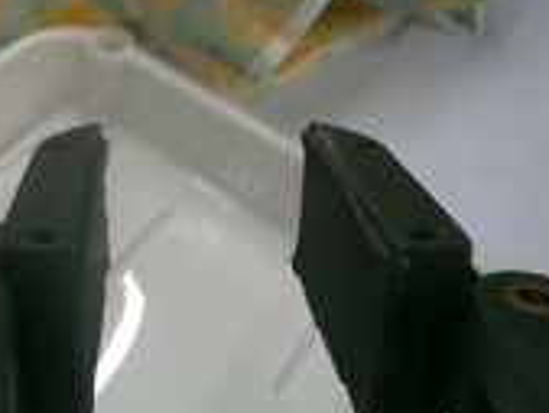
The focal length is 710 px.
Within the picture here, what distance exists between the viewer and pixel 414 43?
357 mm

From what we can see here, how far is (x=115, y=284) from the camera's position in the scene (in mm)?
227

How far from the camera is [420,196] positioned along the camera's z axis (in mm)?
88

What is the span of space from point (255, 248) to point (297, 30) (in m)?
0.08

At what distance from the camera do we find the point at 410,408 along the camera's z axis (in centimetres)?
8.5

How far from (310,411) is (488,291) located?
0.516ft

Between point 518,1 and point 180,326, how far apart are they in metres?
0.28

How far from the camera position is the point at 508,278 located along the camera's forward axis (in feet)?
0.26

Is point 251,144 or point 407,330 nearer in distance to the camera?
point 407,330

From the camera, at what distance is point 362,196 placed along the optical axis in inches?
3.43

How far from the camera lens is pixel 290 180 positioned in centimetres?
24.7

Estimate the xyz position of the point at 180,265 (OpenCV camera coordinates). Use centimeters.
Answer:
(-3.2, 2.0, 23.9)

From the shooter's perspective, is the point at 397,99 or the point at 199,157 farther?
the point at 397,99

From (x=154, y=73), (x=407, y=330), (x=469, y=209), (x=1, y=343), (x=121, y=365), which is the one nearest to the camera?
(x=1, y=343)

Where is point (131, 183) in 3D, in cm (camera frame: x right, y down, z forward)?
(-5.2, -0.8, 25.3)

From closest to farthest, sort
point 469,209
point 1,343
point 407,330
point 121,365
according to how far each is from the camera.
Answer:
1. point 1,343
2. point 407,330
3. point 121,365
4. point 469,209

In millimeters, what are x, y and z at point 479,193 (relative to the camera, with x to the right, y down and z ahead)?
(80, -6, 305)

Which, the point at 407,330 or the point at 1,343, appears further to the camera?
the point at 407,330

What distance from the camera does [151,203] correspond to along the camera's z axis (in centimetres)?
25.0

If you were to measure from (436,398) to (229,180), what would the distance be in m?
0.18

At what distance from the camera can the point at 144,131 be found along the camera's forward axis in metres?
0.26

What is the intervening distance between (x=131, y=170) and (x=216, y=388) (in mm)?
85
